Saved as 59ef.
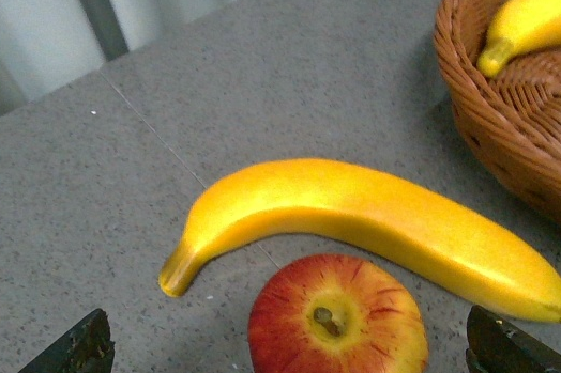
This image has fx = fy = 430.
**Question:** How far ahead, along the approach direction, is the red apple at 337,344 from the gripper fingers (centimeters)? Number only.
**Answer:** 3.1

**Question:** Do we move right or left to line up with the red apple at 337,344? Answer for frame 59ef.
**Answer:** right

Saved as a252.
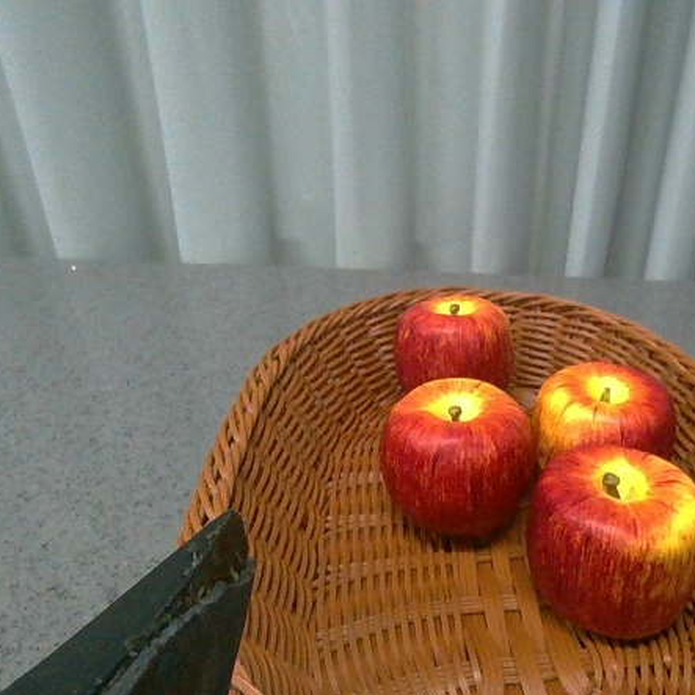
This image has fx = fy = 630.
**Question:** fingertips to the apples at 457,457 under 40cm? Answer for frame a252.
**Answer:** Yes

